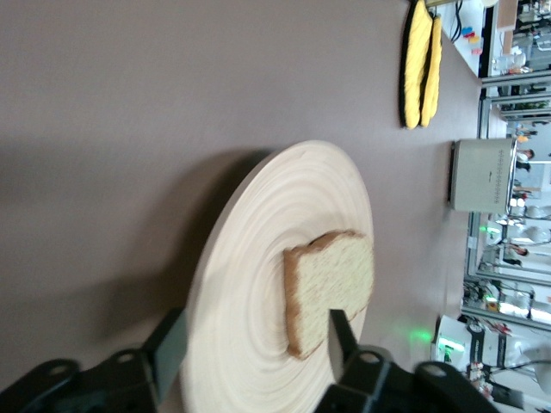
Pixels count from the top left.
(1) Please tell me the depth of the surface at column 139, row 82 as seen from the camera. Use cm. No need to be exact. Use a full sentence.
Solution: The depth of the surface at column 139, row 82 is 21 centimeters.
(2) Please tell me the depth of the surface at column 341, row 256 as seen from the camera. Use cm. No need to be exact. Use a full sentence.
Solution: The depth of the surface at column 341, row 256 is 38 centimeters.
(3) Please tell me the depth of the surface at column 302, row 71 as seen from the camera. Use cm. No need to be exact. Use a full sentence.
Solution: The depth of the surface at column 302, row 71 is 35 centimeters.
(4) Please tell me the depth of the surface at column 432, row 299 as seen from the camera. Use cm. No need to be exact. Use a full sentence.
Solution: The depth of the surface at column 432, row 299 is 109 centimeters.
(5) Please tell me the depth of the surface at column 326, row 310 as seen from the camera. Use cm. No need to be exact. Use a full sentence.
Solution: The depth of the surface at column 326, row 310 is 37 centimeters.
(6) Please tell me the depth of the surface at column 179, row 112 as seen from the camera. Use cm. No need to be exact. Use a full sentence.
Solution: The depth of the surface at column 179, row 112 is 23 centimeters.
